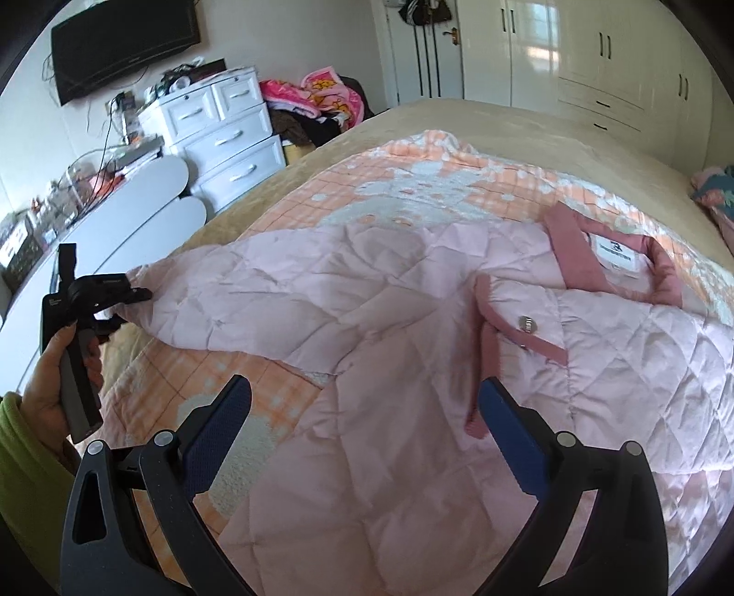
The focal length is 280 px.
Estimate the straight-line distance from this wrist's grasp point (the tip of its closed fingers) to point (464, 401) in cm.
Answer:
9.2

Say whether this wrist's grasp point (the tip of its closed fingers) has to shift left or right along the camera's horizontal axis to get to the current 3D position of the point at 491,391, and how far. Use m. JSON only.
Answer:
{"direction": "right", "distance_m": 0.045}

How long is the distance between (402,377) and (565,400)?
11.8 cm

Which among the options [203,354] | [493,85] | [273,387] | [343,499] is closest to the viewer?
[343,499]

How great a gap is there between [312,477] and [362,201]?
1.234 feet

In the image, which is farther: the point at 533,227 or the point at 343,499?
the point at 533,227

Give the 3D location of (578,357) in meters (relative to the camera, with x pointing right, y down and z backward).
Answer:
(0.153, 0.040, -0.157)

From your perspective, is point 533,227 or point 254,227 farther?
point 254,227

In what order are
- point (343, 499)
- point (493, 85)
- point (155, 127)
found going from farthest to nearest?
point (493, 85) > point (155, 127) > point (343, 499)

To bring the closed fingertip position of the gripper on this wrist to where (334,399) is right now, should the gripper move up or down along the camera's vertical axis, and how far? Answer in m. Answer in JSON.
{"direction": "down", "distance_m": 0.035}

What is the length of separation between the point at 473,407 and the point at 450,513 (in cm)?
7.6

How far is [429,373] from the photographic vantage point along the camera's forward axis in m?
0.196

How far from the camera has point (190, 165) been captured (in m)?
0.902

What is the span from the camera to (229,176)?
1090mm

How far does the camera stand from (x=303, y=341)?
0.217 meters

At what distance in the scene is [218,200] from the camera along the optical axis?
1.088 metres

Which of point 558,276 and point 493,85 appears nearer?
point 558,276

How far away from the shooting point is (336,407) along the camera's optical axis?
0.190 meters

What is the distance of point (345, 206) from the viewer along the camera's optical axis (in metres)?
0.408

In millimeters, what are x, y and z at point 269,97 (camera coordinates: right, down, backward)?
(-509, -1079, -1144)

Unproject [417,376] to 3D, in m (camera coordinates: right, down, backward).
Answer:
(0.038, 0.054, -0.196)

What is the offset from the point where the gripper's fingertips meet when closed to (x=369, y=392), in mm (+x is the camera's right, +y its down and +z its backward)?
(2, 28, -64)

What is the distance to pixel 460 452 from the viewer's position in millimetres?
157

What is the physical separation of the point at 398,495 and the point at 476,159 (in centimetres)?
53.9

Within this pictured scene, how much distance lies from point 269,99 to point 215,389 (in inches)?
59.72

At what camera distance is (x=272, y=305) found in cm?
23.8

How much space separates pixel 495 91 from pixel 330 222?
7.532 feet
